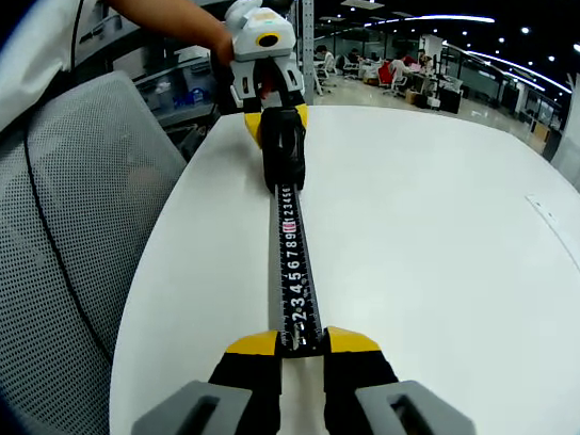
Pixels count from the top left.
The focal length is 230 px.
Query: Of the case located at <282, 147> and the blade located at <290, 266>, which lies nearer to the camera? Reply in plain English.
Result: Looking at the case located at <282, 147> and the blade located at <290, 266>, the camera sits closer to the blade.
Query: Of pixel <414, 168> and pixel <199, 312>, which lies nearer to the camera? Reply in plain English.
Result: Looking at pixel <414, 168> and pixel <199, 312>, the camera sits closer to pixel <199, 312>.
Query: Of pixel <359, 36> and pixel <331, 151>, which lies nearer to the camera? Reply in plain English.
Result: Looking at pixel <359, 36> and pixel <331, 151>, the camera sits closer to pixel <331, 151>.
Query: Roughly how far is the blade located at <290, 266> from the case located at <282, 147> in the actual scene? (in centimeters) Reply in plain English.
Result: Going straight from the blade located at <290, 266> to the case located at <282, 147> covers 12.2 centimetres.
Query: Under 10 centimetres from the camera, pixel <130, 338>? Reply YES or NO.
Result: NO
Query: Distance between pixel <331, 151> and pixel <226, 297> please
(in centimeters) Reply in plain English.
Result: The estimated distance from pixel <226, 297> to pixel <331, 151> is 26.1 centimetres.
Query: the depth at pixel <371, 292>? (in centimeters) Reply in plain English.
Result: The range from the camera to pixel <371, 292> is 15.4 centimetres.
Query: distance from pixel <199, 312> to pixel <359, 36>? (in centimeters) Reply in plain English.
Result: Pixel <199, 312> and pixel <359, 36> are 665.4 centimetres apart.
